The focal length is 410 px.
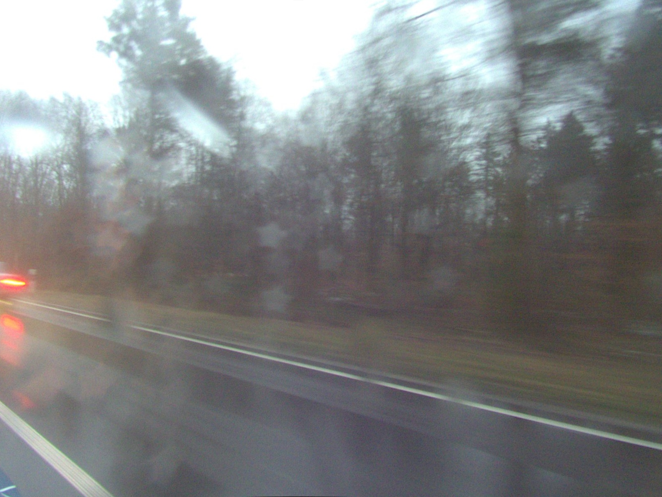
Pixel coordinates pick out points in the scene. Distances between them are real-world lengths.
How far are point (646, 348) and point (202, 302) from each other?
14031mm

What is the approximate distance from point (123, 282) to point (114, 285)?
495 millimetres

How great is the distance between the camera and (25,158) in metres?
51.1

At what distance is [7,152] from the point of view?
53.7 metres

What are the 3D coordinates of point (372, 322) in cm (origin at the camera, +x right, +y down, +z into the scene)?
(157, 273, 1599)

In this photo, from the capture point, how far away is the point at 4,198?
4185cm

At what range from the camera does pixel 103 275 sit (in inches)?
969

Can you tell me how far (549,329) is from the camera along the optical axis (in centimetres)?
1013

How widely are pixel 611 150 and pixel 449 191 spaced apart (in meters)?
3.29

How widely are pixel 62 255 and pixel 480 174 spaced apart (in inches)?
1041

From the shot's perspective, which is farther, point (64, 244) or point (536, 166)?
point (64, 244)

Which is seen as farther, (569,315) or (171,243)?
(171,243)

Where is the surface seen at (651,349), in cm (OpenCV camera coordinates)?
(842, 260, 1158)

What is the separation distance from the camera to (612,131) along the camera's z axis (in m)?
8.75

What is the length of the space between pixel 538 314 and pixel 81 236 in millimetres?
30885

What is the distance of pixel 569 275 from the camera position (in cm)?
1078

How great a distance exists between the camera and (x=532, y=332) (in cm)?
1065

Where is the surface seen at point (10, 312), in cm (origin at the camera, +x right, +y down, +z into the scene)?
(-862, 168, 1049)

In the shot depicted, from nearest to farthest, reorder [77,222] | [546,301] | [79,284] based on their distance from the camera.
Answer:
[546,301]
[79,284]
[77,222]

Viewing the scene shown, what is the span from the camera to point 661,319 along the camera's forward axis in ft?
56.5

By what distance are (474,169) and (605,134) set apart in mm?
2836

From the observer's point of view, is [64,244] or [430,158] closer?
[430,158]

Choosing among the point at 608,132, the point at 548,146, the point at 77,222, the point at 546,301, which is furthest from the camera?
the point at 77,222
